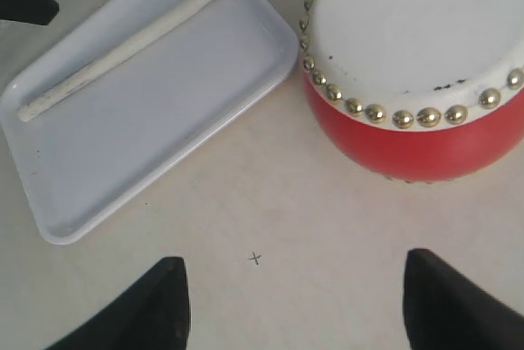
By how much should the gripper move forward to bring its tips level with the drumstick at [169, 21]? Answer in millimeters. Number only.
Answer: 314
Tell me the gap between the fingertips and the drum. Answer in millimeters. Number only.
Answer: 128
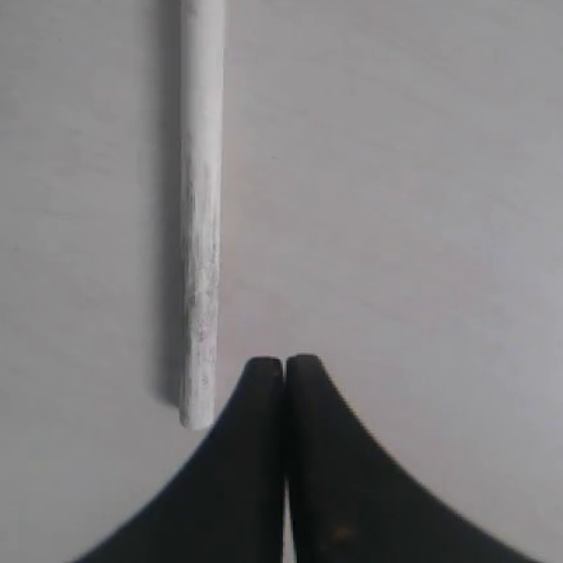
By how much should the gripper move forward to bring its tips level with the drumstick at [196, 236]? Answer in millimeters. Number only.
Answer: 110
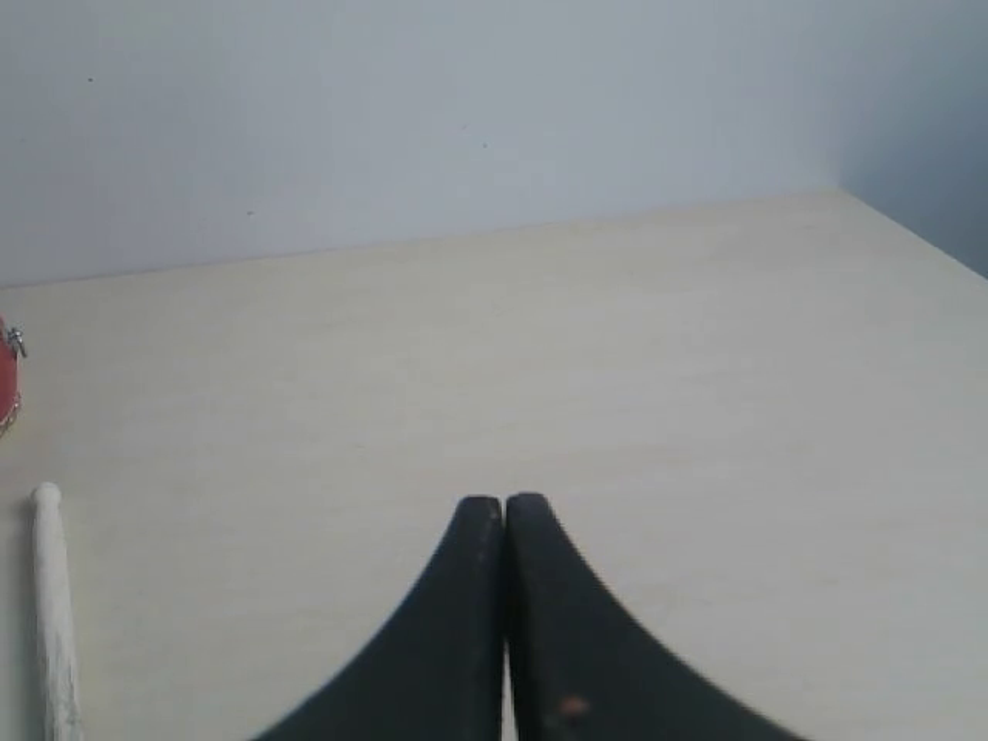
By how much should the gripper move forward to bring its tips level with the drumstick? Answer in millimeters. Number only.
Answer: 170
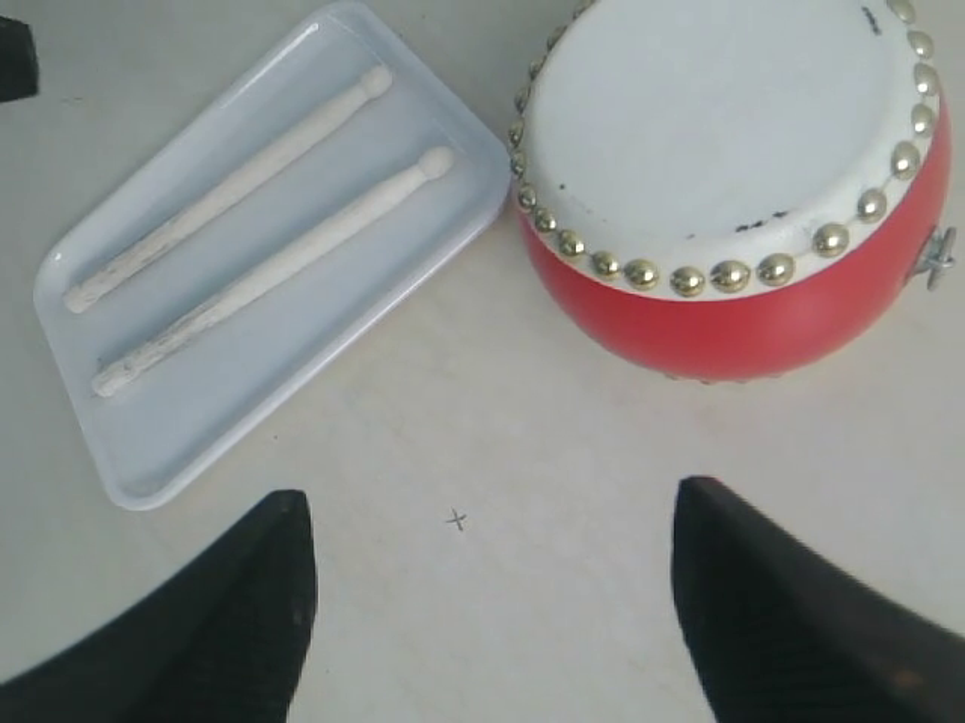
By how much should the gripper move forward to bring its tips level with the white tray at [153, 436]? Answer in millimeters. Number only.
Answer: 243
